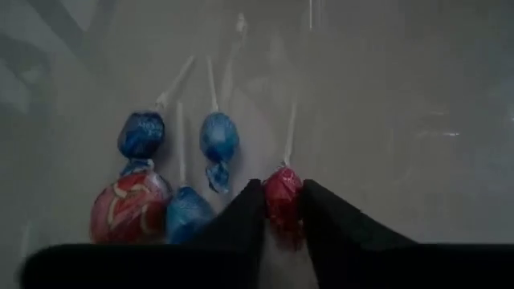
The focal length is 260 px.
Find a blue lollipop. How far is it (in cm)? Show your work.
Location: (218, 132)
Endpoints: (202, 124), (235, 127)
Span in the image = sqrt((235 - 202)**2 + (127 - 124)**2) = 33 px
Real span ~ 1.6 cm
Depth = focal length * real span / span in the image = 260 * 1.6 / 33 = 12.6 cm
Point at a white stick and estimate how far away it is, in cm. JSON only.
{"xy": [163, 99], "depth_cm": 15.7}
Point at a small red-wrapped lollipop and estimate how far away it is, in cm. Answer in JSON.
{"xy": [283, 184], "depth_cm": 10.6}
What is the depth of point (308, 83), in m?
0.16
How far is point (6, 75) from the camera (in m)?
0.18
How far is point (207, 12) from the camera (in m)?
0.20
